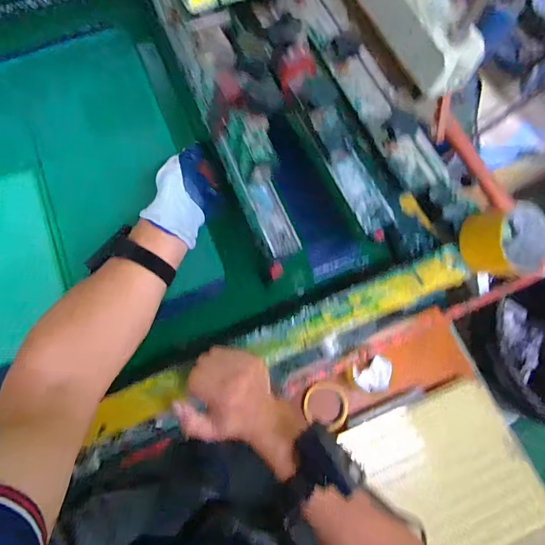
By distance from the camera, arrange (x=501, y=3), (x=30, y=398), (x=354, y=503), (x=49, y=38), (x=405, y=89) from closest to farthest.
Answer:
(x=30, y=398) → (x=354, y=503) → (x=405, y=89) → (x=49, y=38) → (x=501, y=3)

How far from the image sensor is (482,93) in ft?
3.164

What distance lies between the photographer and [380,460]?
757mm

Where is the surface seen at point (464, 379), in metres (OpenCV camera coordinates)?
(0.409, 0.229, 0.799)

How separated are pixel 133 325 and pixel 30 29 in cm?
67.9

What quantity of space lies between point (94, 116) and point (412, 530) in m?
0.693

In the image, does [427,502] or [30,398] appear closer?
[30,398]

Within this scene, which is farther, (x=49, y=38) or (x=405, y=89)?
(x=49, y=38)

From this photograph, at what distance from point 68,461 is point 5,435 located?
0.184 feet

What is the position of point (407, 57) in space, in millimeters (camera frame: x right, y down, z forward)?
(197, -317, 540)

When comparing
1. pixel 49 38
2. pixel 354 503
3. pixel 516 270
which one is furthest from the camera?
pixel 49 38

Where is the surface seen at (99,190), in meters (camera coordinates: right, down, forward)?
(-0.282, -0.133, 0.577)

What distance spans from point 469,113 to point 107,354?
3.538 ft

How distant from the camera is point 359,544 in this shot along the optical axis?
0.347 meters

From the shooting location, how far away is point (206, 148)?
1.581 feet

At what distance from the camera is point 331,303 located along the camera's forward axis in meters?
0.458

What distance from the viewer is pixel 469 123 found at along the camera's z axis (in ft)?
3.295

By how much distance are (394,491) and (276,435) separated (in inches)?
18.82

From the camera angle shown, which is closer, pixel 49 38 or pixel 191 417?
pixel 191 417

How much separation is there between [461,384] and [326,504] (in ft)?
1.837

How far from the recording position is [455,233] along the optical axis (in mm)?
476

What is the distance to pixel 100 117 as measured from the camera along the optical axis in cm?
57.1

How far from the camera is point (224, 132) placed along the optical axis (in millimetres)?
411
